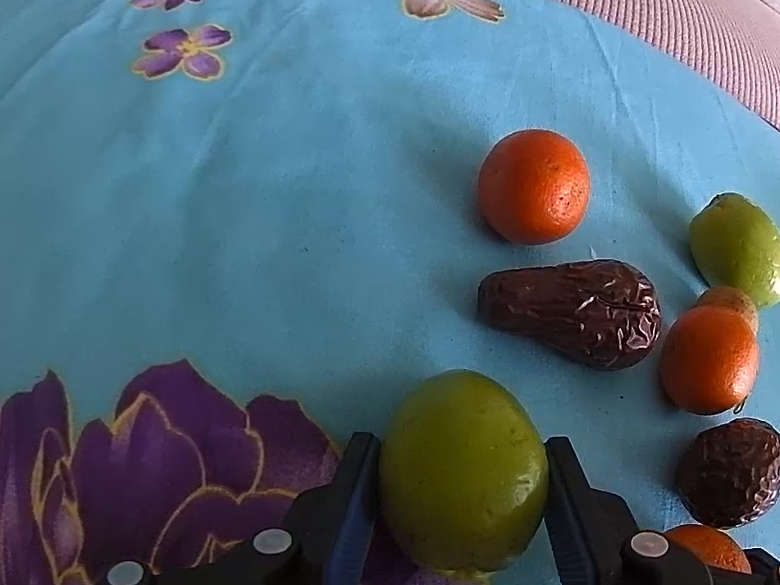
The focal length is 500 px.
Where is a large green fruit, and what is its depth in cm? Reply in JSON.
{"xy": [464, 471], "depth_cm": 9.7}
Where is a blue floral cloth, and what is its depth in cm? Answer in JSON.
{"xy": [200, 228], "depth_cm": 13.3}
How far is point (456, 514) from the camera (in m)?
0.10
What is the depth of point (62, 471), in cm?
8.9
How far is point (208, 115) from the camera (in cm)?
15.2
